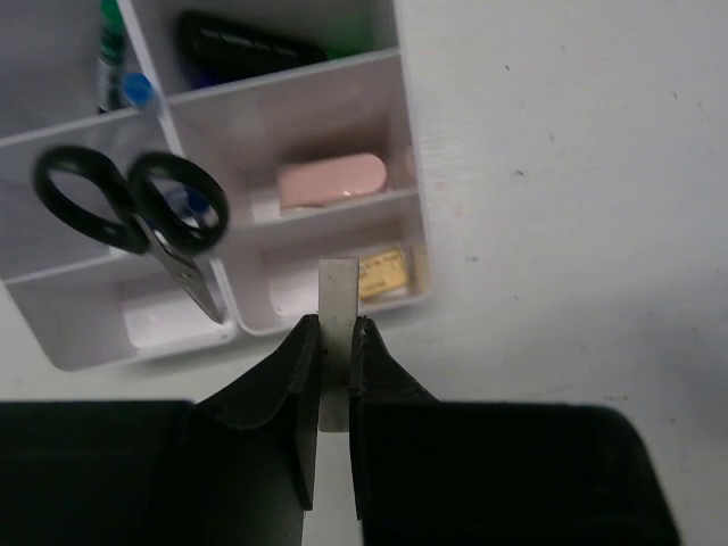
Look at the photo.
Q1. Let me know the depth of the point at (196,109). Measure in inches.
A1. About 7.1 inches.

Q2. Let me know the depth of the point at (487,374). Measure in inches.
A2. About 11.0 inches.

Q3. Let me know the depth of the point at (91,236). Measure in inches.
A3. About 6.8 inches.

Q4. Let me know the depth of the point at (337,309). Measure in inches.
A4. About 5.4 inches.

Q5. Let me know the depth of the point at (378,230). Measure in inches.
A5. About 11.0 inches.

Q6. Let me know the depth of the point at (421,354). Measure in inches.
A6. About 11.1 inches.

Q7. Please tell me the depth of the point at (711,138) as seen from the camera. Measure in inches.
A7. About 10.9 inches.

